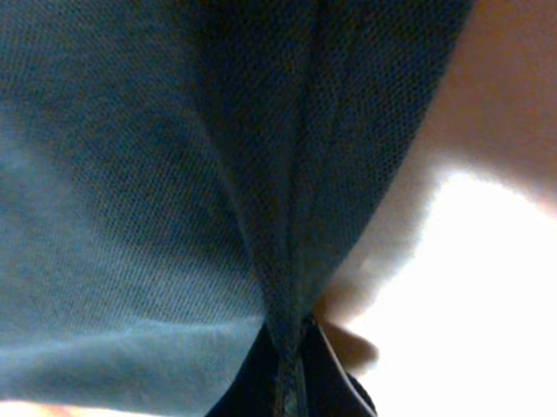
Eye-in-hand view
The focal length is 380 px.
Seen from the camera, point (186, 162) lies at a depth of 8.7 centimetres.
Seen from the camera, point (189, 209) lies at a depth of 9.2 centimetres.
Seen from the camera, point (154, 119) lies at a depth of 8.3 centimetres.
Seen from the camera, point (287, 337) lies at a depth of 7.9 centimetres.
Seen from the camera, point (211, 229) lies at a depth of 9.4 centimetres.
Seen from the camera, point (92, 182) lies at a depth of 9.3 centimetres.
